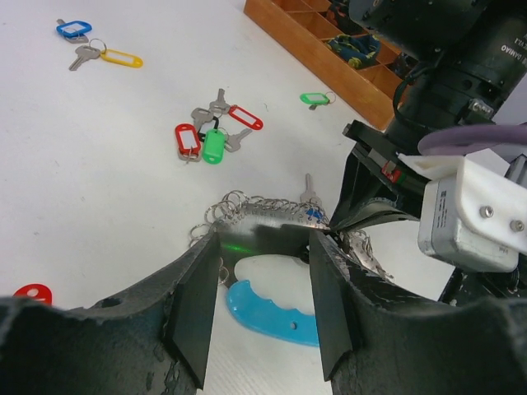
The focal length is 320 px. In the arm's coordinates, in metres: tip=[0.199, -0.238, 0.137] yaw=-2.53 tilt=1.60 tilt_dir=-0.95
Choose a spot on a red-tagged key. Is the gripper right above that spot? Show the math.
Red-tagged key: pixel (242, 115)
Where the gripper would land: (211, 329)
Error right in the picture ≈ 0.008 m
Error up in the picture ≈ 0.262 m
Picture right, in the arm's axes = (cos(yaw), sin(yaw)) = (cos(-2.53), sin(-2.53)) = (-0.819, -0.574)
Picture up, in the arm's axes = (-sin(yaw), cos(yaw)) = (0.574, -0.819)
Move = error right × picture right + error up × picture up = 0.008 × (-0.819, -0.574) + 0.262 × (0.574, -0.819) = (0.144, -0.219) m
Goal = tip + move = (0.199, -0.238) + (0.144, -0.219) = (0.343, -0.457) m
Length of the move = √(0.144² + (-0.219)²) = 0.262 m
Lined up (within 0.02 m)? 0.262 ≥ 0.02, so no
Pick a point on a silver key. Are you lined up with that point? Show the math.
Silver key: pixel (308, 197)
Where the gripper would land: (211, 329)
Error right in the picture ≈ 0.090 m
Error up in the picture ≈ 0.152 m
Picture right, in the arm's axes = (cos(yaw), sin(yaw)) = (cos(-2.53), sin(-2.53)) = (-0.819, -0.574)
Picture up, in the arm's axes = (-sin(yaw), cos(yaw)) = (0.574, -0.819)
Move = error right × picture right + error up × picture up = 0.090 × (-0.819, -0.574) + 0.152 × (0.574, -0.819) = (0.014, -0.176) m
Goal = tip + move = (0.199, -0.238) + (0.014, -0.176) = (0.213, -0.414) m
Length of the move = √(0.014² + (-0.176)²) = 0.177 m
Lined up (within 0.02 m)? 0.177 ≥ 0.02, so no
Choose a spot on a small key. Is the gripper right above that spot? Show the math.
Small key: pixel (85, 53)
Where the gripper would land: (211, 329)
Error right in the picture ≈ -0.189 m
Error up in the picture ≈ 0.297 m
Picture right, in the arm's axes = (cos(yaw), sin(yaw)) = (cos(-2.53), sin(-2.53)) = (-0.819, -0.574)
Picture up, in the arm's axes = (-sin(yaw), cos(yaw)) = (0.574, -0.819)
Move = error right × picture right + error up × picture up = -0.189 × (-0.819, -0.574) + 0.297 × (0.574, -0.819) = (0.325, -0.135) m
Goal = tip + move = (0.199, -0.238) + (0.325, -0.135) = (0.524, -0.373) m
Length of the move = √(0.325² + (-0.135)²) = 0.352 m
Lined up (within 0.02 m)? 0.352 ≥ 0.02, so no
